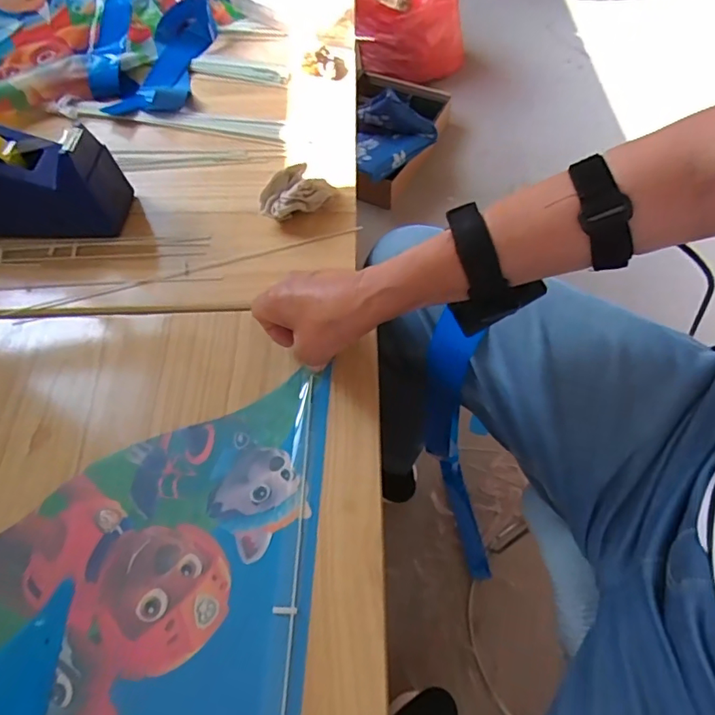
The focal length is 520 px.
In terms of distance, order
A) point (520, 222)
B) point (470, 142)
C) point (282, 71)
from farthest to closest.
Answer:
point (470, 142) → point (282, 71) → point (520, 222)

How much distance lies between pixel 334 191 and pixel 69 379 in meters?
0.318

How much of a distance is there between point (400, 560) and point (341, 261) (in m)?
0.551

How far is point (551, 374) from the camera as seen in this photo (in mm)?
428

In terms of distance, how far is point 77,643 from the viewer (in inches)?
14.19

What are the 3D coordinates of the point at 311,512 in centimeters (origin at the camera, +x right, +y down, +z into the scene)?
(-3.5, 11.9, 39.8)

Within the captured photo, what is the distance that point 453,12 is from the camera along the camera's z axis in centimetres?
130.5

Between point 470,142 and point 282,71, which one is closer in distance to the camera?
point 282,71

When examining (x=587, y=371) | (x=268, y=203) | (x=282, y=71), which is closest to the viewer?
(x=587, y=371)

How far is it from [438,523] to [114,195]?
0.684m

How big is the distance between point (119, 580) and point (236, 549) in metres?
0.087

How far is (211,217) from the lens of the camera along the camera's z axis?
55.5cm

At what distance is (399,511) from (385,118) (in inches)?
34.08

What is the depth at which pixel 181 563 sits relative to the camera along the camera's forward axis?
38.3cm

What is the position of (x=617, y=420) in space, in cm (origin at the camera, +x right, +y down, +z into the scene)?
(20.1, 4.9, 40.1)

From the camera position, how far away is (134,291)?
0.507 m

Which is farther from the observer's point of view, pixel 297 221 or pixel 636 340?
pixel 297 221

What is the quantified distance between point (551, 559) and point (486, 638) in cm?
41.2

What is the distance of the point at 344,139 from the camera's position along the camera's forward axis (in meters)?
0.605

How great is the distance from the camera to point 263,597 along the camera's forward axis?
0.372 metres

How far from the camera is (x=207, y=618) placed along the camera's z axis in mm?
365

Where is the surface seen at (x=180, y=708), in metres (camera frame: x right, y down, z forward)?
(-0.116, 0.230, 0.339)

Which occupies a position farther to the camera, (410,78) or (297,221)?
(410,78)
